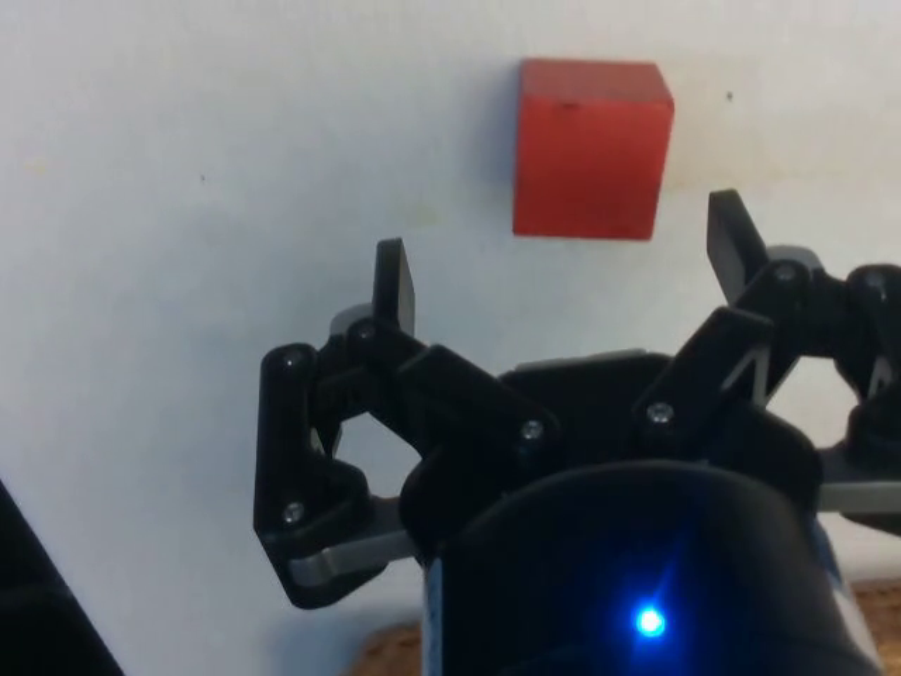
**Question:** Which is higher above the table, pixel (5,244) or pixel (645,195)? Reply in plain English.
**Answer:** Of pixel (5,244) and pixel (645,195), pixel (645,195) is higher.

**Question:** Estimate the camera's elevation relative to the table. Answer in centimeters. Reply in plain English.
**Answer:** The camera is 32.3 cm above the table.

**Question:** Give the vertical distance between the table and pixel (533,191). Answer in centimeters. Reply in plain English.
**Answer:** Measured up from the table, pixel (533,191) is at 5.1 cm.

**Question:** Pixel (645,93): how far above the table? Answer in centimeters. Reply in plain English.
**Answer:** Measured up from the table, pixel (645,93) is at 4.0 cm.

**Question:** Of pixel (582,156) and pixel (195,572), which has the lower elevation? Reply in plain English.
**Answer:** Of pixel (582,156) and pixel (195,572), pixel (195,572) is lower.

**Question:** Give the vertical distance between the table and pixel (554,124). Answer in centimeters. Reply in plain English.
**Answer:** Measured up from the table, pixel (554,124) is at 5.2 cm.

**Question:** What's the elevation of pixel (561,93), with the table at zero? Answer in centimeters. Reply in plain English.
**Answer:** Measured up from the table, pixel (561,93) is at 4.4 cm.

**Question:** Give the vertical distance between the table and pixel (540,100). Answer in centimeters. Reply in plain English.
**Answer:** Relative to the table, the height of pixel (540,100) is 5.1 cm.

